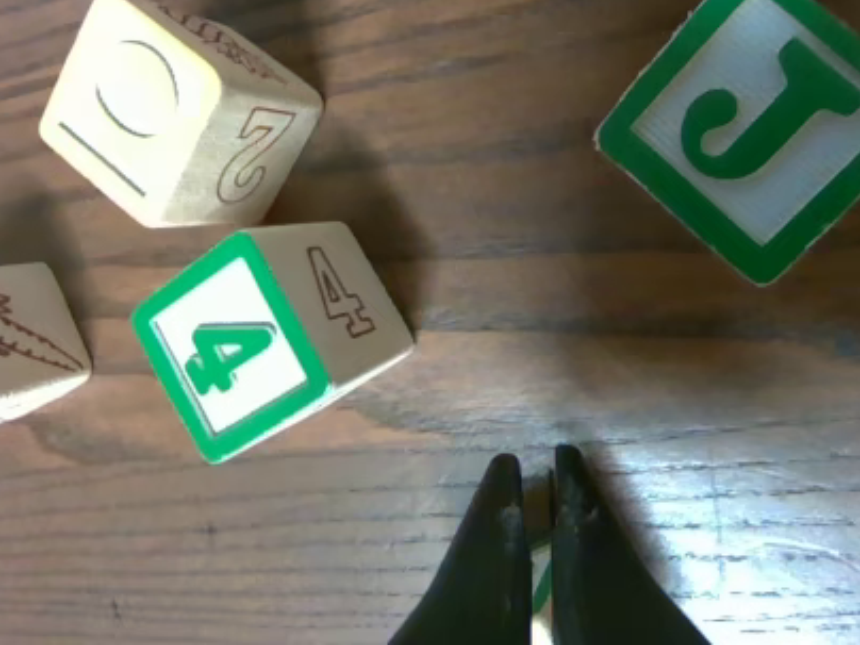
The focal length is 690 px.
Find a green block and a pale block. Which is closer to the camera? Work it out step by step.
Green block: pixel (767, 116), depth ≈ 8.5 cm
Pale block: pixel (179, 116), depth ≈ 11.2 cm
Comparison: 8.5 < 11.2
Closer: green block
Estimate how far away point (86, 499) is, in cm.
16.5
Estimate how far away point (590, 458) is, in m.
0.127
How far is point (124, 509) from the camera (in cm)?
16.2
